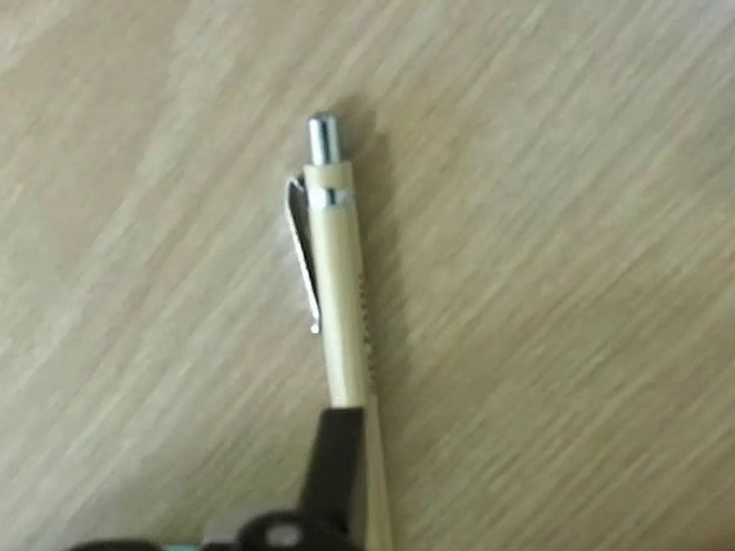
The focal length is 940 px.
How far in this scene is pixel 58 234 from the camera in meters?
0.225

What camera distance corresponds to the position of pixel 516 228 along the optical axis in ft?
0.728

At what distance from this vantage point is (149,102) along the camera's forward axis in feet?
0.717

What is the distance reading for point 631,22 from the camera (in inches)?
8.37

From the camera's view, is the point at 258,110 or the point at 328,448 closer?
the point at 328,448

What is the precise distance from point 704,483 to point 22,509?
171 millimetres

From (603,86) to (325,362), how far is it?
92mm

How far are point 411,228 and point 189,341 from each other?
59 millimetres

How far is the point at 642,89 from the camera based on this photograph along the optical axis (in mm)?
215

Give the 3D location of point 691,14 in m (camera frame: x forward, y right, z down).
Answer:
(0.212, 0.074, -0.059)

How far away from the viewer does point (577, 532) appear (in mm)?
236

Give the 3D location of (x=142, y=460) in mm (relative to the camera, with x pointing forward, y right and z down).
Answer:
(235, -55, 45)

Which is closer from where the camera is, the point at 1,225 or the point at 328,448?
the point at 328,448

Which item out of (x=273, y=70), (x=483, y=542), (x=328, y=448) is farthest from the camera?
(x=483, y=542)

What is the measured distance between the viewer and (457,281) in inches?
8.84

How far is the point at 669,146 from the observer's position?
21.7cm

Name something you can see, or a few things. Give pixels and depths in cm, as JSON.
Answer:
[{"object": "pen", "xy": [335, 260], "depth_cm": 21.9}]

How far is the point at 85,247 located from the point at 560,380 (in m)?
0.117
